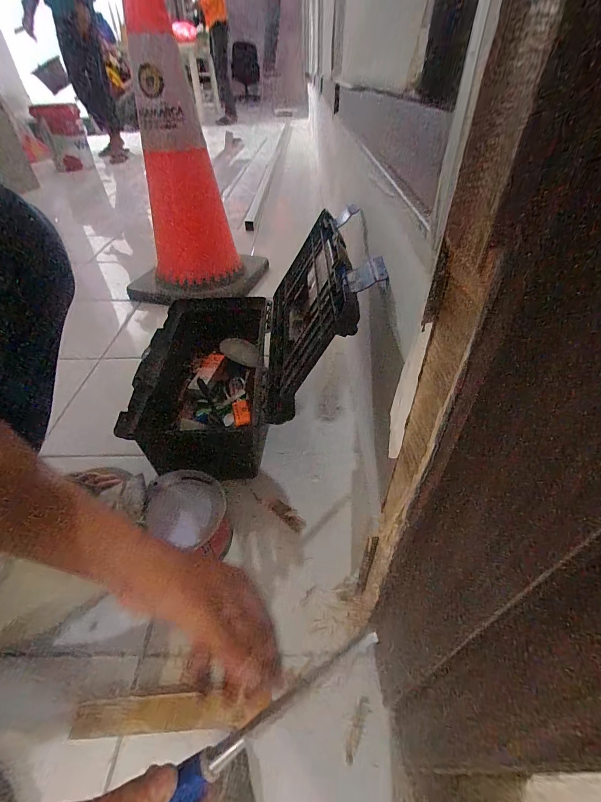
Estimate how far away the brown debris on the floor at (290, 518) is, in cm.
54.5
